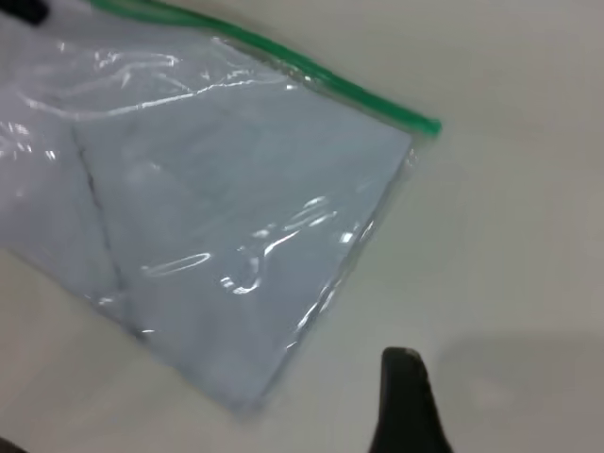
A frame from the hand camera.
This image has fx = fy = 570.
Input: How far back from the lens is the spot at (202, 381)? Roughly is fine. Reply in plain English.
Output: The spot at (202, 381) is at a depth of 39 cm.
Input: Which has the larger depth value, the spot at (417, 255) or the spot at (81, 155)? Reply in plain English.
Output: Of the spot at (417, 255) and the spot at (81, 155), the more remote from the camera is the spot at (81, 155).
Input: how far is it the spot at (202, 381) to the spot at (233, 354)
Roughly is fine. Reply in plain English.
Output: The actual distance between the spot at (202, 381) and the spot at (233, 354) is close to 3 cm.
Input: Estimate the camera's range to the spot at (508, 357). Roughly is fine. Reply in plain English.
Output: The camera is separated from the spot at (508, 357) by 36 cm.
Input: How far away does the spot at (233, 354) sit from the point where this was shot? Roughly is fine. Reply in plain English.
Output: Along the camera's viewing axis, the spot at (233, 354) is 39 cm out.
